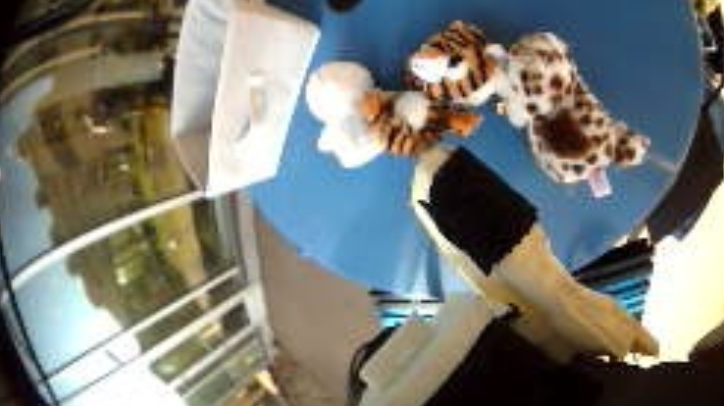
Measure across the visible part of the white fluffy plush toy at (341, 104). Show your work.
Real size ~ 13.8 cm
Edge pixels: (335, 62), (352, 167)
Apparent size = sqrt((352 - 335)**2 + (167 - 62)**2) = 106 px
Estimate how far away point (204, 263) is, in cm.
190.3
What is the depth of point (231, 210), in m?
1.763
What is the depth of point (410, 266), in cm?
37.2
